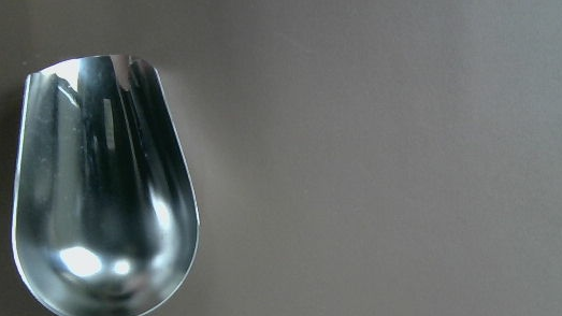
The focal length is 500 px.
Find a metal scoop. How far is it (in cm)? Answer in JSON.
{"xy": [106, 218], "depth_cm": 27.7}
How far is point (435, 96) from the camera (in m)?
0.303
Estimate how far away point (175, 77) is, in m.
0.290
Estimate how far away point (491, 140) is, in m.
0.310
